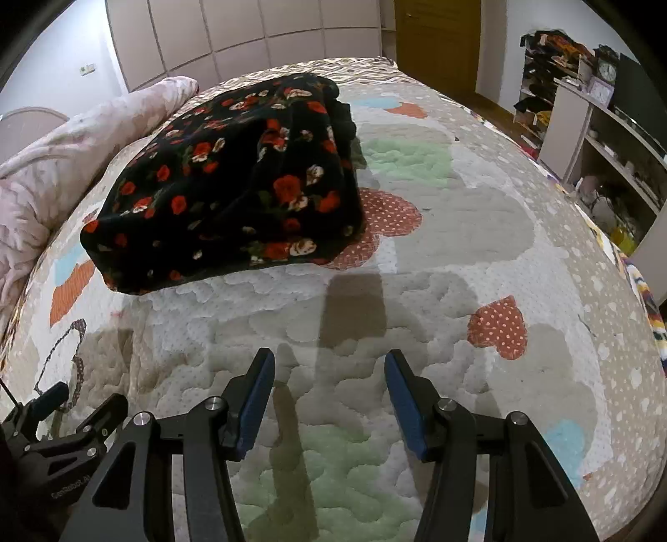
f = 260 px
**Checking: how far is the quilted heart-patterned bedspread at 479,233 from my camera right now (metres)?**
0.173 m

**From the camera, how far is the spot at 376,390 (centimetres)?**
12.4 cm

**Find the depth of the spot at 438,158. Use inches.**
9.3 in

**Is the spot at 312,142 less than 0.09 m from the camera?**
No

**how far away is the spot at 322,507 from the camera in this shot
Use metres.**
0.092 m

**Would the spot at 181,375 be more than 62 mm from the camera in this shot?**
Yes

